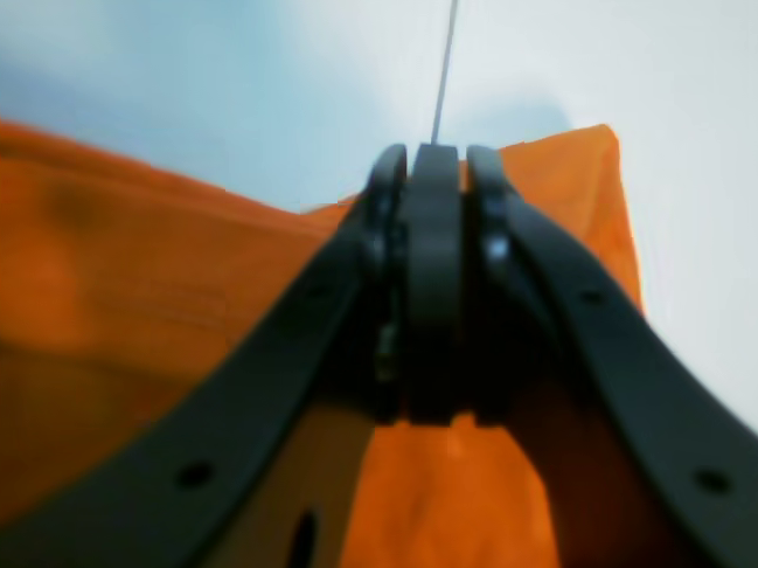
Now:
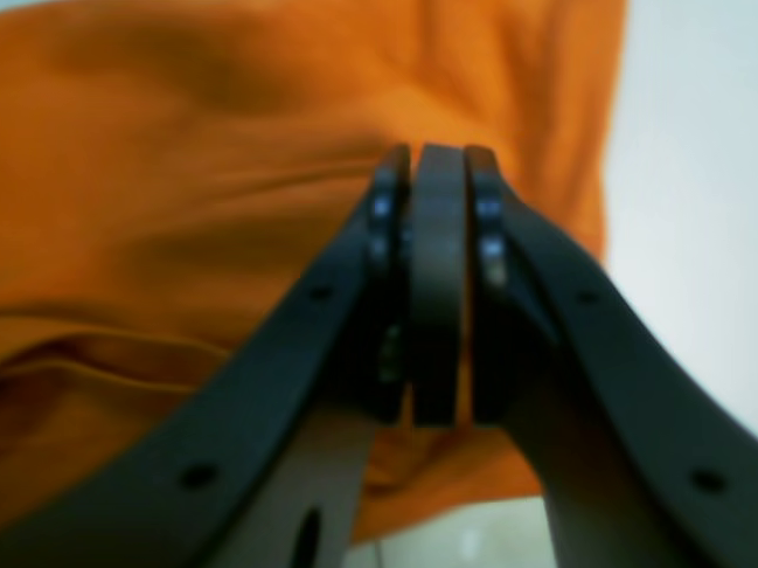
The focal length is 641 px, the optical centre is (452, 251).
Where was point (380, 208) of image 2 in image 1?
on the gripper
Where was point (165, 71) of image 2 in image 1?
hidden
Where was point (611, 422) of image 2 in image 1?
on the gripper
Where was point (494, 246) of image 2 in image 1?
on the gripper
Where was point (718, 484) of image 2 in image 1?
on the gripper
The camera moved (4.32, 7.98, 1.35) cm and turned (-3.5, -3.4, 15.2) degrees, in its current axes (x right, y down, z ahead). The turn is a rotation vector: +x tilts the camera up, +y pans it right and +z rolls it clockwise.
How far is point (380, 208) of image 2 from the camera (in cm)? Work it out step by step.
In image 1: it moves with the camera, so can't triangulate
Depth ≈ 9.7 cm
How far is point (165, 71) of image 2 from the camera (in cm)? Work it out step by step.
In image 1: hidden, so can't triangulate
Depth ≈ 16.2 cm
